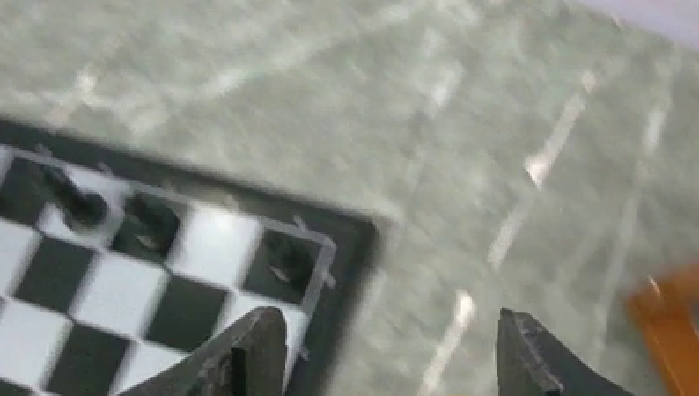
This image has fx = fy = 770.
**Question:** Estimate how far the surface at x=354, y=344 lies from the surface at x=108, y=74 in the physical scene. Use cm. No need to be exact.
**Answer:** roughly 19 centimetres

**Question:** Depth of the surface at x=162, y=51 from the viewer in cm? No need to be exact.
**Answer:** roughly 40 centimetres

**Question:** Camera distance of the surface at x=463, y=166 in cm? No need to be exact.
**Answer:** roughly 35 centimetres

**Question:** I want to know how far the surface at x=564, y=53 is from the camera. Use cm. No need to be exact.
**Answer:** roughly 37 centimetres

